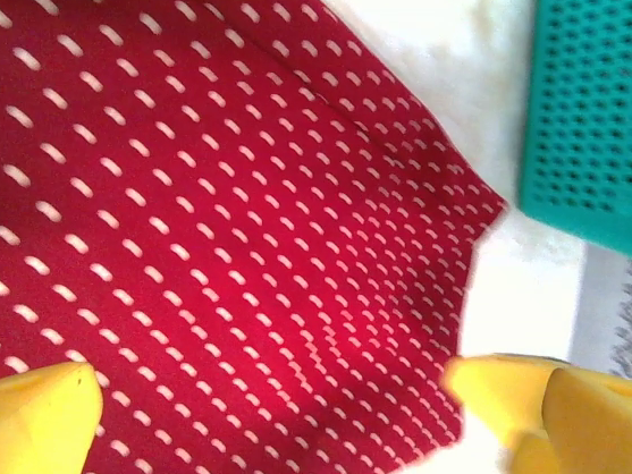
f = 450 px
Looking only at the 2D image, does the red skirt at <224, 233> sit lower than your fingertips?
No.
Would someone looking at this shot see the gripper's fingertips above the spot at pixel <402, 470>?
Yes.
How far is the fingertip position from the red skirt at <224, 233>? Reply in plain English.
Something like 10.0 centimetres.
